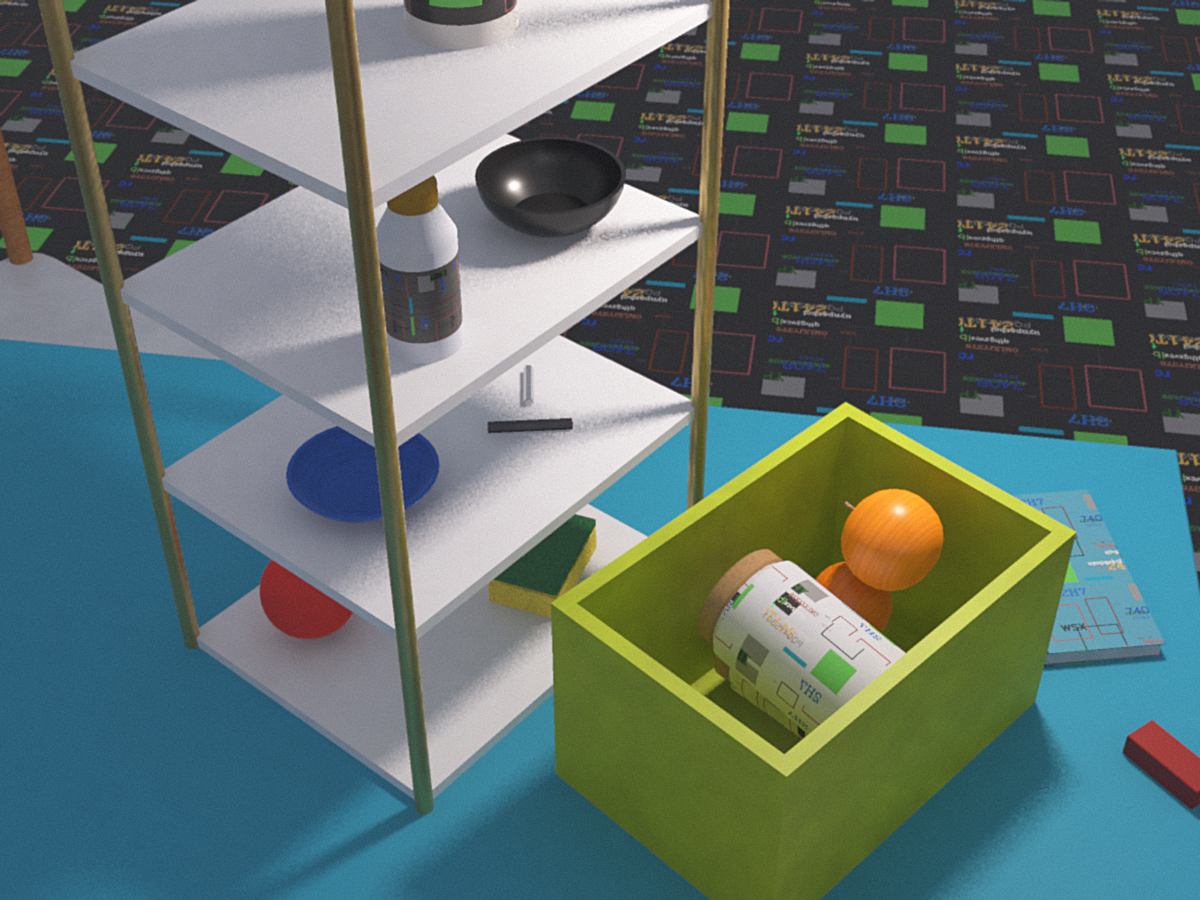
Q: What's the depth to point (466, 431)?
A: Approximately 1.23 m.
Q: Say how far the jar located at (792, 638) is from the bowl located at (350, 475).
A: Approximately 0.33 m.
Q: Looking at this photo, what's the depth of the jar located at (792, 638)?
A: Approximately 1.10 m.
Q: Point (669, 860) is how far from the camera?
A: Approximately 1.13 m.
Q: At what distance from the camera does the bowl located at (350, 475) appear?
A: Approximately 1.18 m.
Q: I'd like the distance from the camera to the block located at (1166, 761).
A: Approximately 1.18 m.
Q: How much distance separates the camera from point (567, 416)?
A: Approximately 1.24 m.
Q: Estimate depth: point (610, 369).
A: Approximately 1.28 m.
